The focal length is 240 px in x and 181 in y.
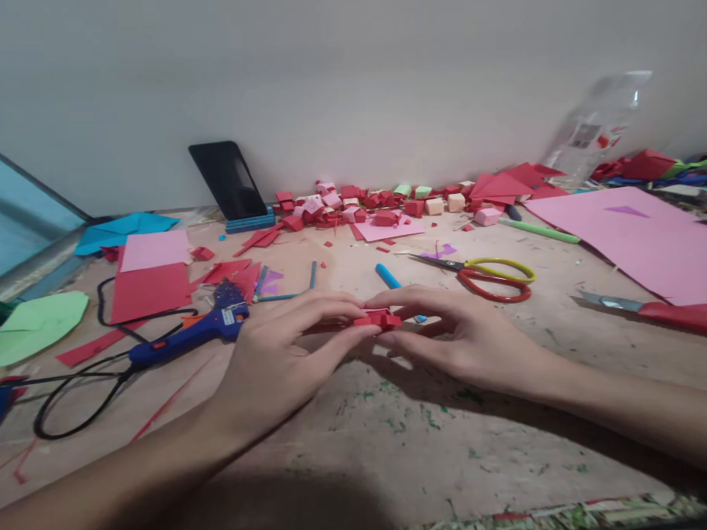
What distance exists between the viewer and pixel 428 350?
0.570 feet

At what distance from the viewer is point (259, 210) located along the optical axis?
480 millimetres

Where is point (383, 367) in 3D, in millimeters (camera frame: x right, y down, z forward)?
(29, 132, 232)

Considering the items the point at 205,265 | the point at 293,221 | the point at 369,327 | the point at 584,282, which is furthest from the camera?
the point at 293,221

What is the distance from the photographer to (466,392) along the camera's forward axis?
0.206 metres

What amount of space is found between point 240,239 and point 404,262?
297mm

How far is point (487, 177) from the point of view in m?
0.446

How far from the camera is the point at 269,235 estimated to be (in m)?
0.440

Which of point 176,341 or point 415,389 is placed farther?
point 176,341

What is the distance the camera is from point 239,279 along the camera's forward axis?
0.345 m

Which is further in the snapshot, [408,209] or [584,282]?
[408,209]

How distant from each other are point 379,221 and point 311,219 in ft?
0.403

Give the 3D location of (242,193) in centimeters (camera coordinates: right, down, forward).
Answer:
(-20.2, -17.3, 45.6)

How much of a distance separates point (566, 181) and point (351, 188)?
0.407 metres

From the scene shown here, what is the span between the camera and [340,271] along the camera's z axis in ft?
1.142

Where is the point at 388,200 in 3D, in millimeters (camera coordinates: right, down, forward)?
(68, -164, 466)

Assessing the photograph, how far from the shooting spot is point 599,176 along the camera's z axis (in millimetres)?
478

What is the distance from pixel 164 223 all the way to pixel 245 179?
0.206 metres

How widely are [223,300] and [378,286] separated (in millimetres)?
190

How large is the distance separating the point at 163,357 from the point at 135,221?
1.306 feet

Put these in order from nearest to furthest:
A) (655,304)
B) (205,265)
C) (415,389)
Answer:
(415,389)
(655,304)
(205,265)

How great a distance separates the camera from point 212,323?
0.267 m
